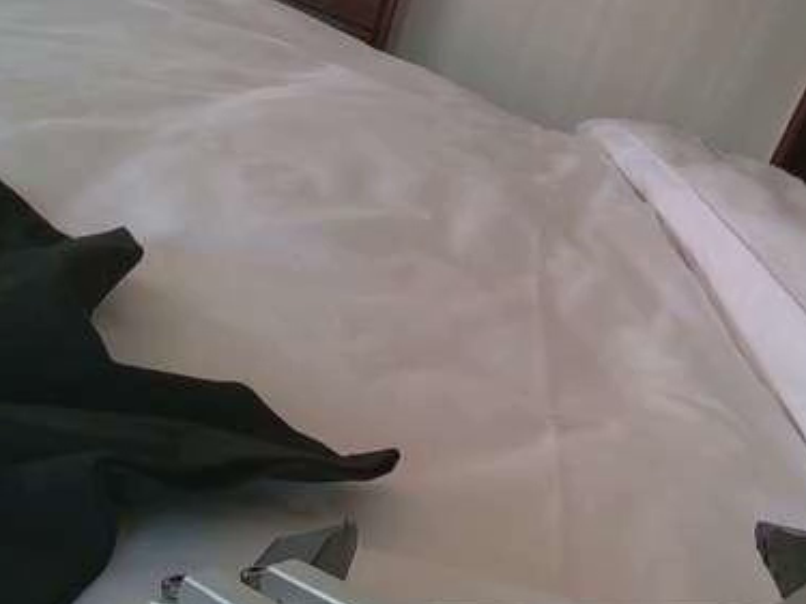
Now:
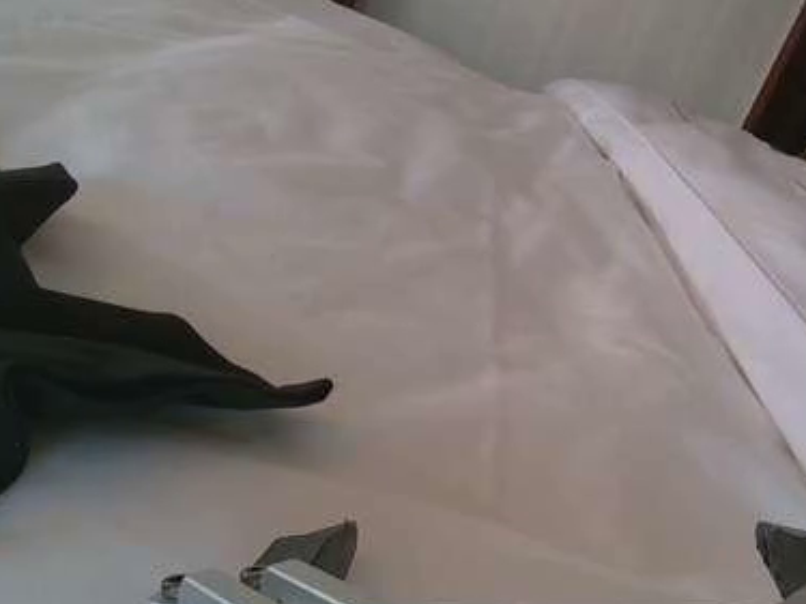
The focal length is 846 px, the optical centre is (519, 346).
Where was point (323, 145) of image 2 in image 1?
[372, 198]
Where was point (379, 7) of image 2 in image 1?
[410, 47]
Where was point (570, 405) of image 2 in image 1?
[630, 467]
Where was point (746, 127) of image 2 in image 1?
[775, 162]
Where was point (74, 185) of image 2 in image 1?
[139, 251]
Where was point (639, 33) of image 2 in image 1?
[666, 68]
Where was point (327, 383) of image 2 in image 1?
[394, 453]
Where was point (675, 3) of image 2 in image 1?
[703, 38]
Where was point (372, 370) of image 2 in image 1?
[434, 436]
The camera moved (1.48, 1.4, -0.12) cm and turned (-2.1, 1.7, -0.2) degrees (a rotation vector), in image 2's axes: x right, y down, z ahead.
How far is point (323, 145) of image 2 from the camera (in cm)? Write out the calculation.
Same point in image 1: (372, 198)
Lens distortion: small
Without the rotation = (372, 198) rotated by (2.1, -1.7, 0.2) degrees = (345, 164)
Shift in x = 345 - 323 = 22 px
Pixels from centre = 345 - 519 = -174 px
Depth = (focal length * move right - pixels from centre * move ahead) / shift = (846 * 1.48 - (-174) * (-0.12)) / 22 = (1252.08 - 20.88) / 22 = 1231.2 / 22 = 56.0 cm
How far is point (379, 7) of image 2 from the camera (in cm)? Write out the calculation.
Same point in image 1: (410, 47)
Lens distortion: small
Without the rotation = (410, 47) rotated by (2.1, -1.7, 0.2) degrees = (384, 10)
Shift in x = 384 - 379 = 5 px, too small to triangulate
Depth by eye ≈ 310.7 cm
